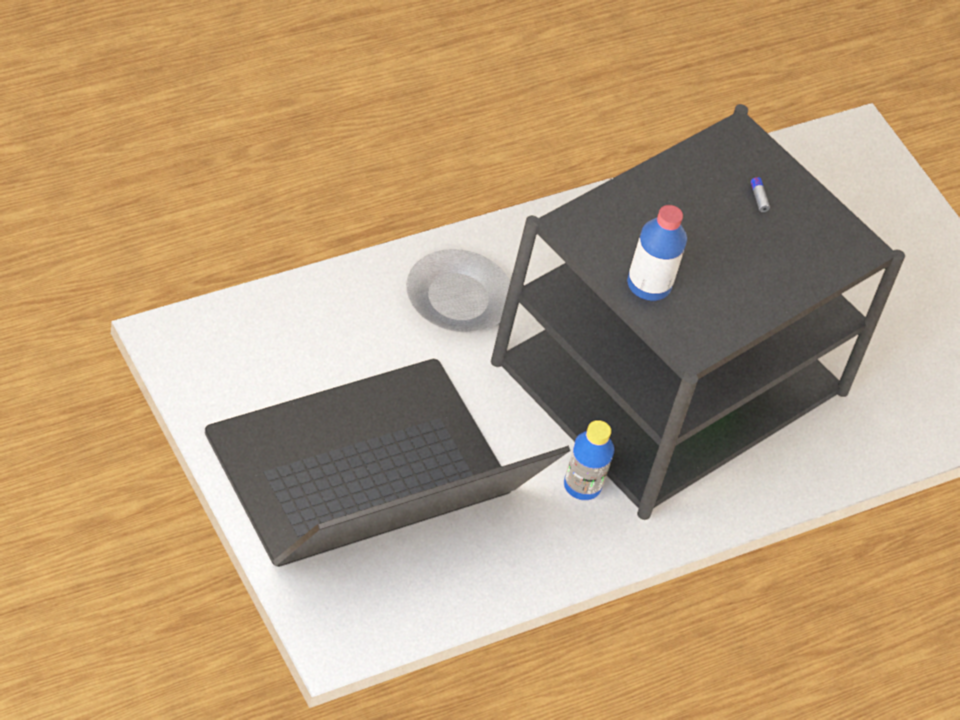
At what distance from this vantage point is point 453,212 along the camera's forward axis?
533.2cm

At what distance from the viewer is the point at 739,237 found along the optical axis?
373.9cm

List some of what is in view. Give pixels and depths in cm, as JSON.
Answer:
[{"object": "laptop", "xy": [361, 461], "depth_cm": 377.3}, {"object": "battery", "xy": [760, 194], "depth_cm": 377.5}]

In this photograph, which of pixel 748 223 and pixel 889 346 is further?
pixel 889 346

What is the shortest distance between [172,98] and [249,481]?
5.998 ft

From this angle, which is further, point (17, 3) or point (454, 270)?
point (17, 3)

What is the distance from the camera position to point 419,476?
12.371 feet

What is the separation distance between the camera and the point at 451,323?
394.7 centimetres

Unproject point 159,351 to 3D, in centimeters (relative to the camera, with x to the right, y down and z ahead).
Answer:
(-43.7, -1.2, 385.1)

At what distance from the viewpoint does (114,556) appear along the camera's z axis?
4.730 meters

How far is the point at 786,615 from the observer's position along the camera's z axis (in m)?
4.867

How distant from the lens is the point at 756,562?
4.928 metres

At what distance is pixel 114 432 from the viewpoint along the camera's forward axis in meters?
4.890

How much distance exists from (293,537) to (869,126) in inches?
48.09

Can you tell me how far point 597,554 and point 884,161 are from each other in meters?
0.906

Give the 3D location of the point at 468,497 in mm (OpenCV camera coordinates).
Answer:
(-15, 179, 3679)

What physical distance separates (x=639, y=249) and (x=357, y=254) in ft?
1.841
